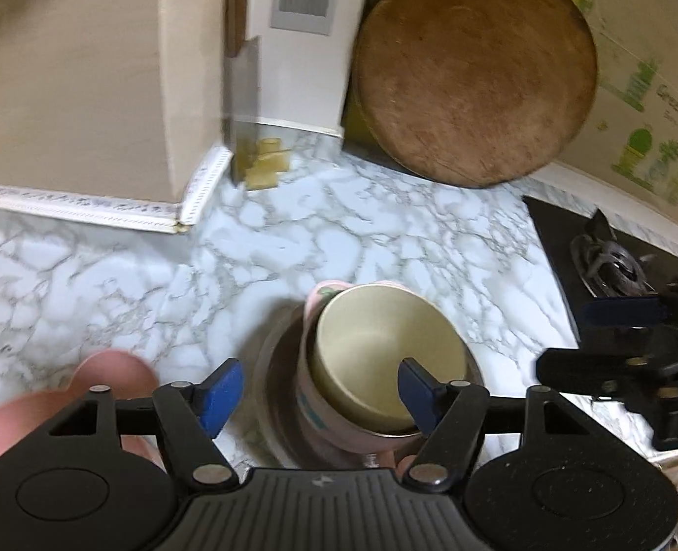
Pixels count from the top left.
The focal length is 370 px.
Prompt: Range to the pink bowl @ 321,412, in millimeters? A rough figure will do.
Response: about 238mm

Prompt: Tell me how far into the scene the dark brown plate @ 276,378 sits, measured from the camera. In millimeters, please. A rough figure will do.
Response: about 292mm

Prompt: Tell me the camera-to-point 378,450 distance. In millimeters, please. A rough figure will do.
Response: about 242mm

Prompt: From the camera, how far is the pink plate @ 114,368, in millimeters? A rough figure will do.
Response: about 242mm

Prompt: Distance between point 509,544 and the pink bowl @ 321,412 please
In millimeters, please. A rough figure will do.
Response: about 208mm

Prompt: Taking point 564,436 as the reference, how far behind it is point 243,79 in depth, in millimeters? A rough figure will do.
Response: about 326mm

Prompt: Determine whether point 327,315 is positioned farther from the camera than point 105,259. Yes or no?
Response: no

